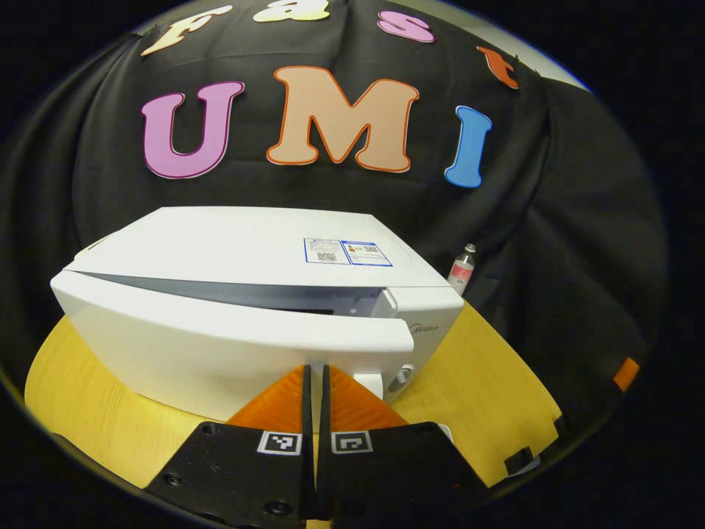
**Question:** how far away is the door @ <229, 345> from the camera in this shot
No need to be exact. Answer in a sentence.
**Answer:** The depth of the door @ <229, 345> is 11 centimeters.

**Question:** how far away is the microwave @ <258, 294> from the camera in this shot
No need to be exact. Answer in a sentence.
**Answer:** The depth of the microwave @ <258, 294> is 16 centimeters.

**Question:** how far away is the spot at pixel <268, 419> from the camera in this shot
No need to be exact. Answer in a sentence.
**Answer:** The depth of the spot at pixel <268, 419> is 7 centimeters.

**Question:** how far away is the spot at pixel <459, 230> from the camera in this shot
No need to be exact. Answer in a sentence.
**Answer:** The depth of the spot at pixel <459, 230> is 62 centimeters.

